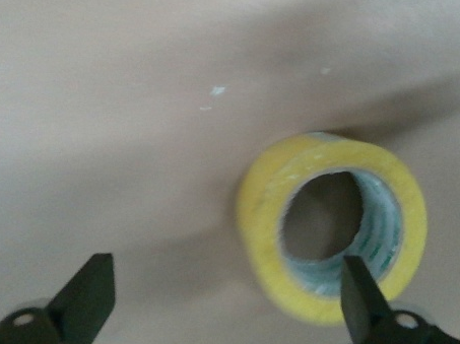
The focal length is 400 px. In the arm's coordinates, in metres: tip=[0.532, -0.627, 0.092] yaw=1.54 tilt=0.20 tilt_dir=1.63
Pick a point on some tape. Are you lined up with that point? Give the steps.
Tape: at (330, 227)
Where the gripper would land: (207, 214)
Gap right in the picture ≈ 0.086 m
Gap up in the picture ≈ -0.015 m
Picture right, in the arm's axes = (cos(yaw), sin(yaw)) = (cos(1.54), sin(1.54)) = (0.031, 1.000)
Picture up, in the arm's axes = (-sin(yaw), cos(yaw)) = (-1.000, 0.031)
Move = gap right × picture right + gap up × picture up = 0.086 × (0.031, 1.000) + (-0.015) × (-1.000, 0.031) = (0.018, 0.086) m
Goal = tip + move = (0.532, -0.627) + (0.018, 0.086) = (0.550, -0.541) m
Distance to move = √(0.018² + 0.086²) = 0.088 m
Lined up (within 0.02 m)? 0.088 ≥ 0.02, so no
